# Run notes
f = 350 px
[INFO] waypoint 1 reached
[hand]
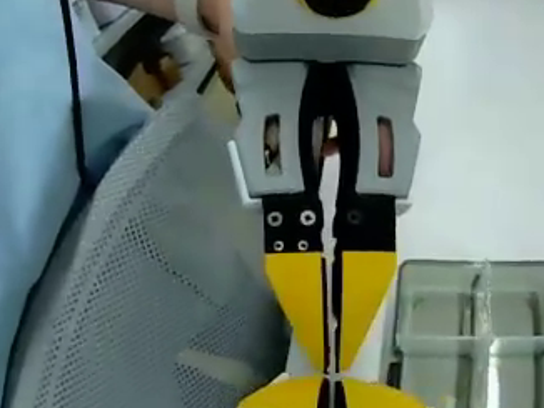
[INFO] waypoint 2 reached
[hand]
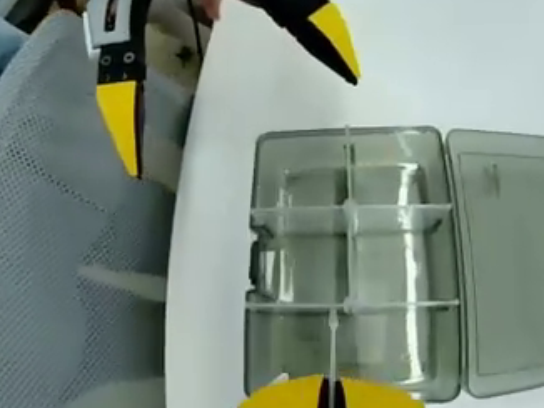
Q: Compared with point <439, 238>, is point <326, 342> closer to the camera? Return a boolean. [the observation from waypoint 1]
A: true
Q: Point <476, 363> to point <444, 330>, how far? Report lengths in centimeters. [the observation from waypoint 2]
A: ~2.9 cm
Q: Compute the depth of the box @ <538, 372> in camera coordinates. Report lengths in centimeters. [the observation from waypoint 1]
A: ~17.0 cm
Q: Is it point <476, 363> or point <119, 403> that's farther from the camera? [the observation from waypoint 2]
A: point <119, 403>
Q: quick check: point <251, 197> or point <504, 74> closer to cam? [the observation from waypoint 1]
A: point <251, 197>
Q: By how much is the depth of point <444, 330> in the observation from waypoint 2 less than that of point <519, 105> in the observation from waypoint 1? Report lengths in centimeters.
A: 13.1 cm
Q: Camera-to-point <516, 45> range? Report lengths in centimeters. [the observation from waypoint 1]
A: ~37.3 cm
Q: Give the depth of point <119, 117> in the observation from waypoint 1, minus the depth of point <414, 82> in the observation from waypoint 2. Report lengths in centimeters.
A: -4.3 cm
